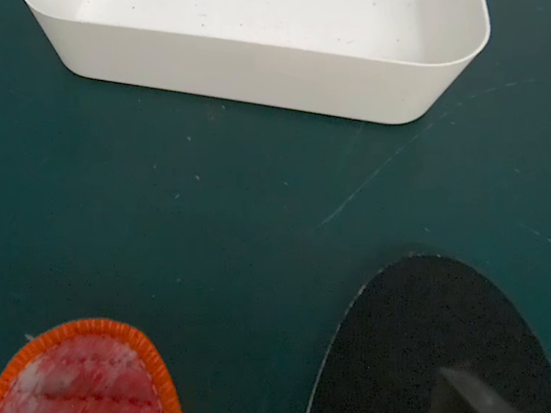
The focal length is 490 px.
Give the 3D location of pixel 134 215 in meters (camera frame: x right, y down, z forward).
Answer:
(-0.053, 0.002, 0.180)

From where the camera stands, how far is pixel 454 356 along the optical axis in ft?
0.547

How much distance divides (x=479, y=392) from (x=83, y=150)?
0.155m

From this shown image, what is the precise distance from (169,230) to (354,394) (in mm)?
76

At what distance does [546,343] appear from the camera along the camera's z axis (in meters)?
0.177

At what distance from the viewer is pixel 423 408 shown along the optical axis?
0.158 metres

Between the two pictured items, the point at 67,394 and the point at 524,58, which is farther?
the point at 524,58

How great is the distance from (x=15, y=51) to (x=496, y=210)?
21.5 cm

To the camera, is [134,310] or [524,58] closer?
[134,310]

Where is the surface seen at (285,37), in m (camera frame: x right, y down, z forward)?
(0.004, -0.077, 0.232)

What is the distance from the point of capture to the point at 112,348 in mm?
151

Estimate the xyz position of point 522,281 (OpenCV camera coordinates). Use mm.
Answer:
(81, 21, 186)

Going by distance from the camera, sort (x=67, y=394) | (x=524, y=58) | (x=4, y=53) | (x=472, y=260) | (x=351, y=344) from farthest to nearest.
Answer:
1. (x=524, y=58)
2. (x=4, y=53)
3. (x=472, y=260)
4. (x=351, y=344)
5. (x=67, y=394)

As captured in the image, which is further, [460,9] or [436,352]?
[460,9]

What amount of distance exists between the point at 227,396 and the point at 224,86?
108 mm

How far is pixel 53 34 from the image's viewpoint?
18.2 cm

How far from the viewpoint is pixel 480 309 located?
0.175 metres

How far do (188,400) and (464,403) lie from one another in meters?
0.085

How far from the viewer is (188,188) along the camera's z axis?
18.8cm

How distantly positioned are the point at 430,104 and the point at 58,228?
0.492 feet

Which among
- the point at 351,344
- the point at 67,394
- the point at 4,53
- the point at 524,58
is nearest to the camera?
the point at 67,394

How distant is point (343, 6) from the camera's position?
0.246m

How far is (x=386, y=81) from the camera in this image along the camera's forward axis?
0.186 m
